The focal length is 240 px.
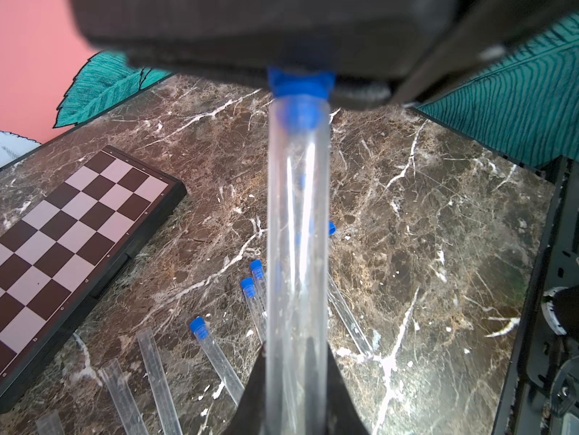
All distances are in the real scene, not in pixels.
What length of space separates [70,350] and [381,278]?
1.242 ft

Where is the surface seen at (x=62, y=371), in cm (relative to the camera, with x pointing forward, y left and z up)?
(26.6, 24.4, -15.5)

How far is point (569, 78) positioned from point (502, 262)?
30.7 centimetres

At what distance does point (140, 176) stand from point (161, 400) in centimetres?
26.6

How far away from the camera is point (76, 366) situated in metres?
0.269

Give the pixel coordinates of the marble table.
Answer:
(437, 226)

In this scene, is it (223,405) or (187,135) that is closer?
(223,405)

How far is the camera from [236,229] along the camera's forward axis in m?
0.354

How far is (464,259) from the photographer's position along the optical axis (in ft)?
1.153

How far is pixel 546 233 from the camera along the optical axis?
1.234ft

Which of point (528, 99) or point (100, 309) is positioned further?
point (528, 99)

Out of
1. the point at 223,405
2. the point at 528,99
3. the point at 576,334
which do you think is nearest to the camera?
the point at 223,405

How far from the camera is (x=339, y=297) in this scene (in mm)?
316

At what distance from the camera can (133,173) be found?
1.165ft

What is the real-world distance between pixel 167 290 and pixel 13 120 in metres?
0.381

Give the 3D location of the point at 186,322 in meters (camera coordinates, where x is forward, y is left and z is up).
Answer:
(0.295, 0.123, -0.117)

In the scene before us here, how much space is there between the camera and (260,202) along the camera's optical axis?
1.243 ft

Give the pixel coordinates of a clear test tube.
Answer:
[298, 245]

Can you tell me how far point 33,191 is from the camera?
0.363 metres
